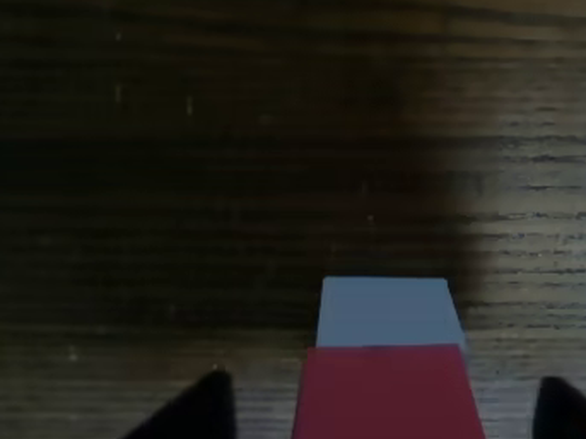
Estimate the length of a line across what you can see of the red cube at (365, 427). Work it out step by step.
True size ≈ 2.5 cm
Opposite edges: (294, 427), (480, 427)
Size in the image = 480 − 294 = 186 px
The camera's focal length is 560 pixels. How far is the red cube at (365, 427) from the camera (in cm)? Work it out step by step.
Distance = focal length × true size ÷ size in the image = 560 × 2.5 ÷ 186 = 7.5 cm
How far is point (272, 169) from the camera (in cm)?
10.8
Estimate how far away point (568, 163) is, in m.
0.110
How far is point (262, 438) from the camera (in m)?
0.129
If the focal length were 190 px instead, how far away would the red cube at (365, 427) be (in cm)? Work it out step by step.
Distance = focal length × true size ÷ size in the image = 190 × 2.5 ÷ 186 = 2.6 cm
